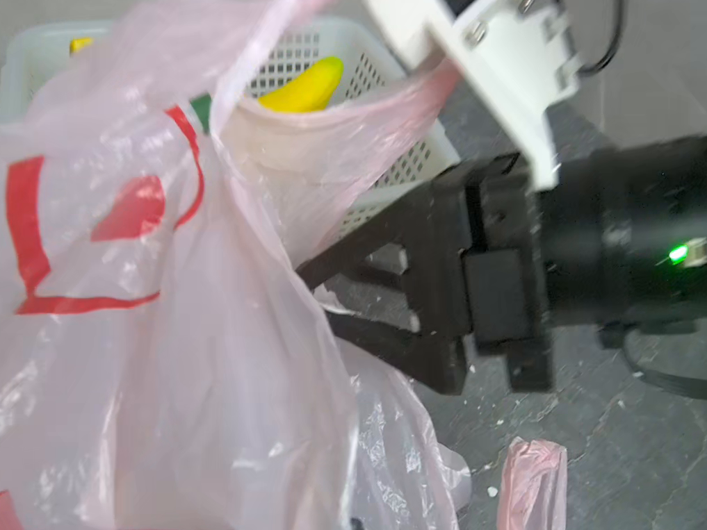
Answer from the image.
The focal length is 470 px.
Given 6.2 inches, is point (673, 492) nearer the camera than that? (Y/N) N
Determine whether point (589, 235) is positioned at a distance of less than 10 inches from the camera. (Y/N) Y
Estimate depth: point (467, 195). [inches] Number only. 5.8
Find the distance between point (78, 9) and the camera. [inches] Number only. 20.3
